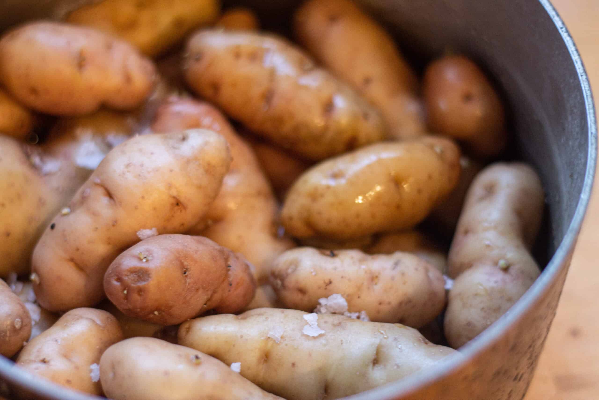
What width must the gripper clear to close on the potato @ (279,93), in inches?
Somewhere near 1.4 inches.
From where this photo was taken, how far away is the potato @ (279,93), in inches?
I'd say 11.9 inches.
